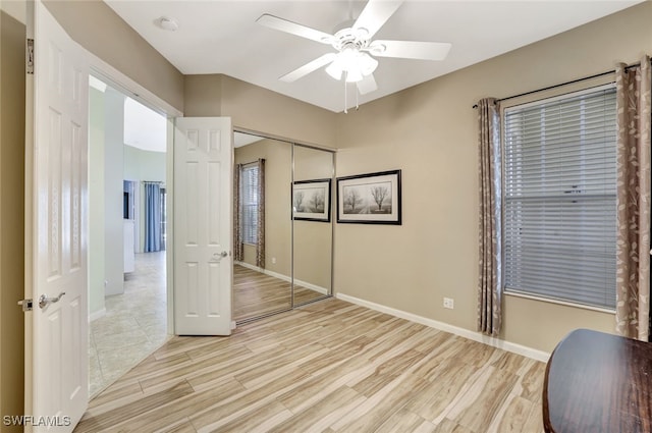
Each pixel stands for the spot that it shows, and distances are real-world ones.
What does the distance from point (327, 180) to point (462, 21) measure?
260cm

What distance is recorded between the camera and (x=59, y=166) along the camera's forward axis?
156 cm

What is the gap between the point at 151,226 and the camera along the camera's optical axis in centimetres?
912

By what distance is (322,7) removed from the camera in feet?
6.90

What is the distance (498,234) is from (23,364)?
11.6 ft

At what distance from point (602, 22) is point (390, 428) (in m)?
3.40

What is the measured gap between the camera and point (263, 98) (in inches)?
140

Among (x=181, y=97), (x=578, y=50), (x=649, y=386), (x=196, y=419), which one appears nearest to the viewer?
(x=649, y=386)

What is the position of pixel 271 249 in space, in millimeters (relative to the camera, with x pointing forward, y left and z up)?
(3992, 761, -455)

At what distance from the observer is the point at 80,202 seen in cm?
180

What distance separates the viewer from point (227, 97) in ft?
10.6

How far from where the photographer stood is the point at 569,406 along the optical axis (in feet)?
2.57

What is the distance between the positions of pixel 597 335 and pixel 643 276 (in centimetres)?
133

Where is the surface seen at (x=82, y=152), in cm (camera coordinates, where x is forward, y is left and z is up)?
(180, 153, 40)

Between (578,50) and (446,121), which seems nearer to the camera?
(578,50)

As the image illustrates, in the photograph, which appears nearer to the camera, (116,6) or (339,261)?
(116,6)

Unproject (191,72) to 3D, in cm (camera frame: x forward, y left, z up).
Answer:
(313, 148, 157)

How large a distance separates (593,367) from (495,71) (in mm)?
2798

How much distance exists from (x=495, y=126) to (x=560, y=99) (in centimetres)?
51

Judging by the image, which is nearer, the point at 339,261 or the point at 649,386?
the point at 649,386

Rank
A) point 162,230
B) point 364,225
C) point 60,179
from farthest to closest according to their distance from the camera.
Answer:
point 162,230, point 364,225, point 60,179

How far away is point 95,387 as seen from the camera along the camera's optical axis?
7.22 ft

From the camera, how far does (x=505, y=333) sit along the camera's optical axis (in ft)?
9.17
